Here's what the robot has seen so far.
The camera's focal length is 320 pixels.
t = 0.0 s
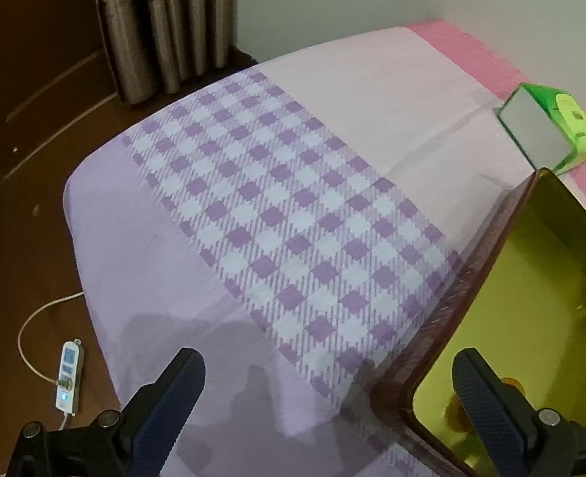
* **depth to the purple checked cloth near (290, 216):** 21 centimetres
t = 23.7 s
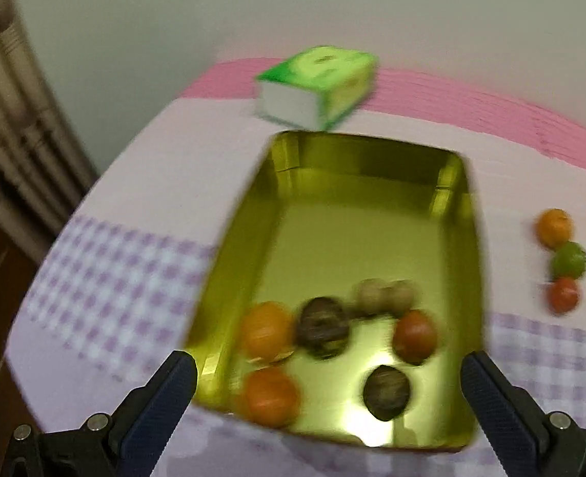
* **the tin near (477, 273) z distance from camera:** 19 centimetres
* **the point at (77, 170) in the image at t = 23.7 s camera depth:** 91 centimetres
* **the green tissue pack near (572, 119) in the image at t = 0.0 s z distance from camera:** 23 centimetres
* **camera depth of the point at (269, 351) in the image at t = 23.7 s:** 19 centimetres
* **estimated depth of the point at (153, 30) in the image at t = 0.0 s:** 71 centimetres
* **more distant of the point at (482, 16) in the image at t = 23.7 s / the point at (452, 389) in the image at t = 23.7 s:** the point at (482, 16) in the image at t = 23.7 s
